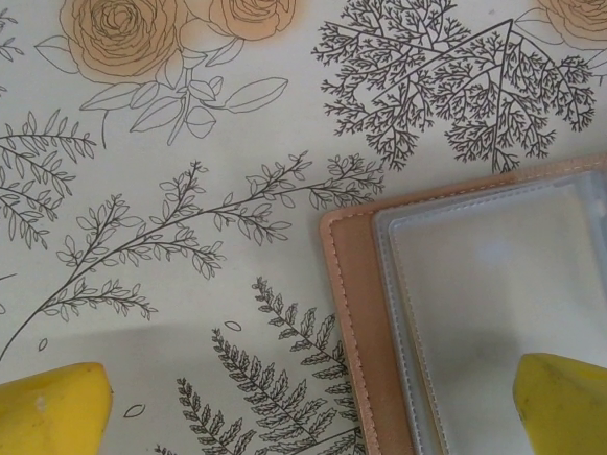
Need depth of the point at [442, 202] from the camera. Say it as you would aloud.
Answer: Twelve centimetres.
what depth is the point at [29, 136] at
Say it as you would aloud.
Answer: Thirteen centimetres.
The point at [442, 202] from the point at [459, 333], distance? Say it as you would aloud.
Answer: Four centimetres.
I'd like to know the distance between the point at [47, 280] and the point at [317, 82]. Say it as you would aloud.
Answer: Ten centimetres.
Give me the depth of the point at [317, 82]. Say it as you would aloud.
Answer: Twelve centimetres.
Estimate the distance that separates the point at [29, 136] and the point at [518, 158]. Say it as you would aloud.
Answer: Fifteen centimetres.
